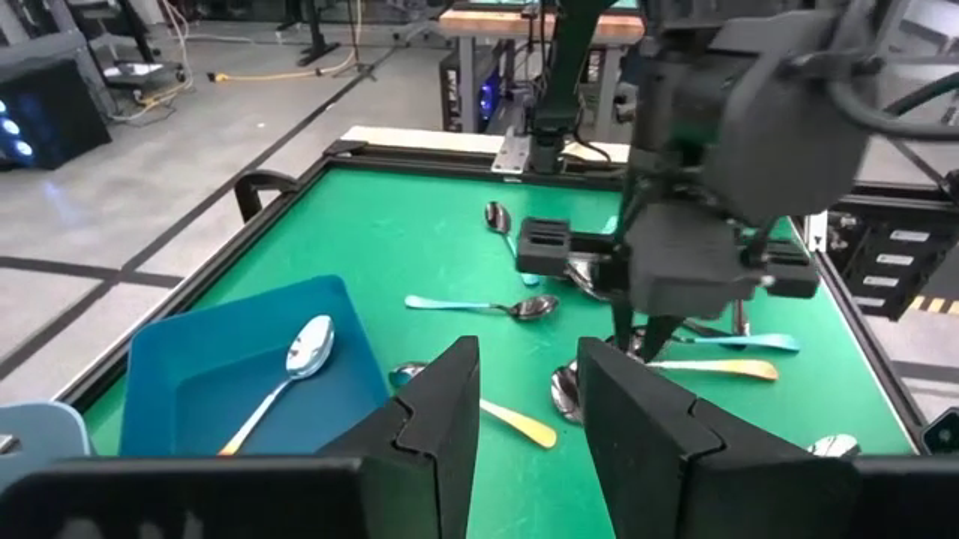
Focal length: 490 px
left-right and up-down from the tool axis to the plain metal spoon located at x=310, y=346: 6.9 inches left / 6.5 inches down.
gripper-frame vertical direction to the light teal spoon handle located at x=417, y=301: Down.
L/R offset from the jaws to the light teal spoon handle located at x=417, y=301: 3.5 inches left.
